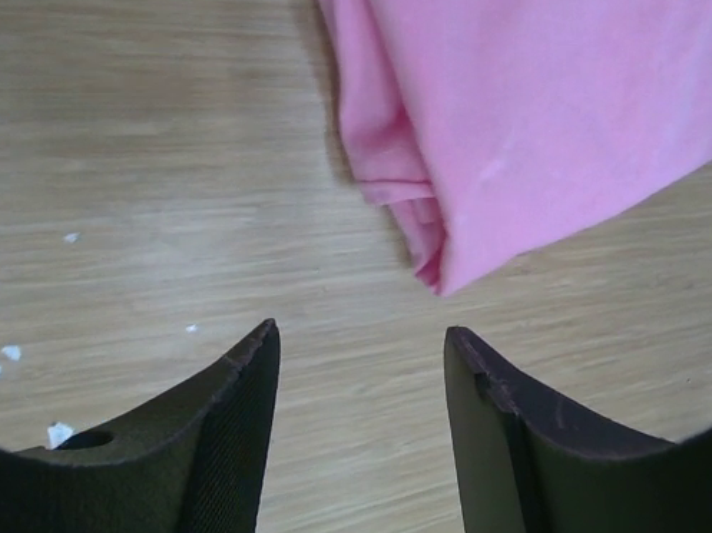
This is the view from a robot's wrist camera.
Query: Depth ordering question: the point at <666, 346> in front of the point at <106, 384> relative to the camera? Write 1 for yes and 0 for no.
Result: 0
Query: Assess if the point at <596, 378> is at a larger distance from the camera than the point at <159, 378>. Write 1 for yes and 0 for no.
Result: 1
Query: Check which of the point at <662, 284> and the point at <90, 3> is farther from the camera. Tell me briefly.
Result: Looks like the point at <662, 284>.
